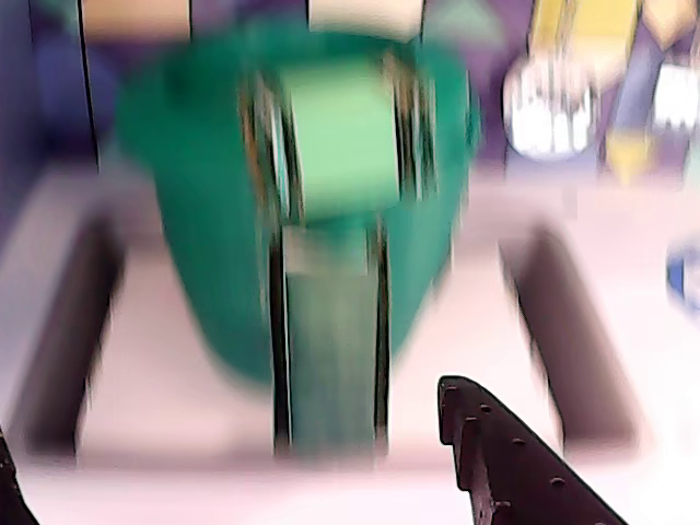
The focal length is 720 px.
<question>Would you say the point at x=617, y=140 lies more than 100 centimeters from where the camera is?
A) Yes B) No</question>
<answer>B</answer>
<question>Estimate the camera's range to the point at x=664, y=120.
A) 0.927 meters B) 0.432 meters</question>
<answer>B</answer>
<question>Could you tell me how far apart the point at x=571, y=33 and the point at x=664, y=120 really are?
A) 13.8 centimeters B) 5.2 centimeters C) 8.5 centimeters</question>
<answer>C</answer>
